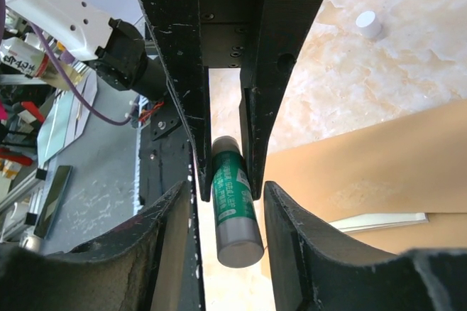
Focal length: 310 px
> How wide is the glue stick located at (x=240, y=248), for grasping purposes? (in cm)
1.8 cm
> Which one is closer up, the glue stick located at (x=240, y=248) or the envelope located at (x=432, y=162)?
the glue stick
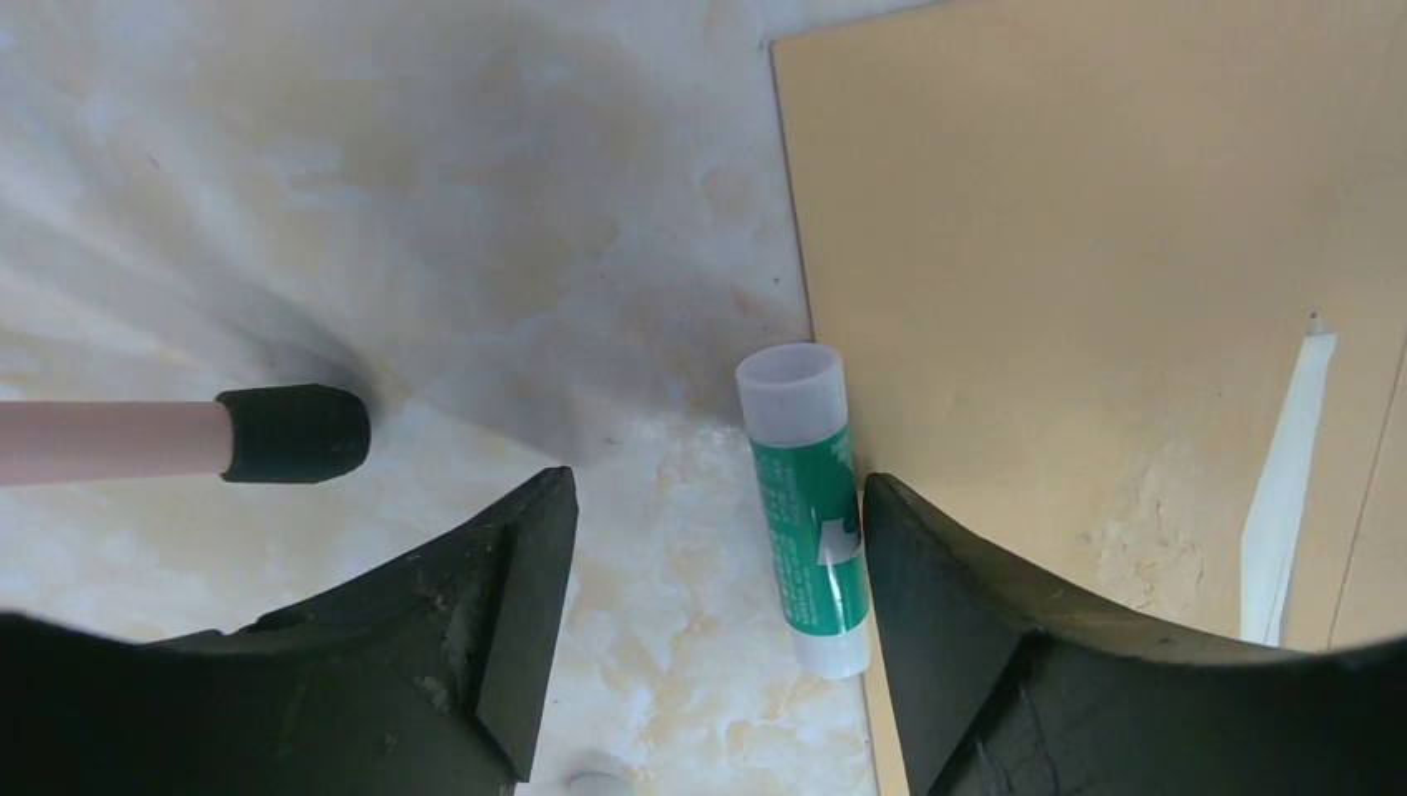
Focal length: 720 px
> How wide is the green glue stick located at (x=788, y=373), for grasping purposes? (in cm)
1.8 cm
